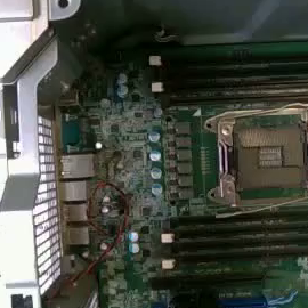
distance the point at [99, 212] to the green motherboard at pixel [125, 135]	6.5 cm
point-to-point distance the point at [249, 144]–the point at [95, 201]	13.0 cm
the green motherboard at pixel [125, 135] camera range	35.9 cm
